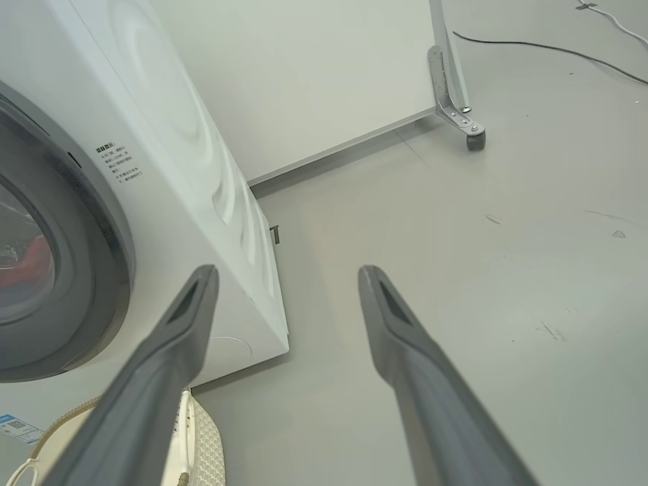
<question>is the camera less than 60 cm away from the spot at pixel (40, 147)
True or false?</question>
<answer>True.</answer>
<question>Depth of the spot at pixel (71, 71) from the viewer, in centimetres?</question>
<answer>~28.8 cm.</answer>
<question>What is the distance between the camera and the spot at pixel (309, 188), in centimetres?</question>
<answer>~101.3 cm.</answer>
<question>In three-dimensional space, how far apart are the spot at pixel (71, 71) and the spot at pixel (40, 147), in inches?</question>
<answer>~2.9 in.</answer>
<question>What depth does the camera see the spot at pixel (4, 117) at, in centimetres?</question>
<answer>~26.8 cm.</answer>
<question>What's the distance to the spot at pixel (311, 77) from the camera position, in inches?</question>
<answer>~34.5 in.</answer>
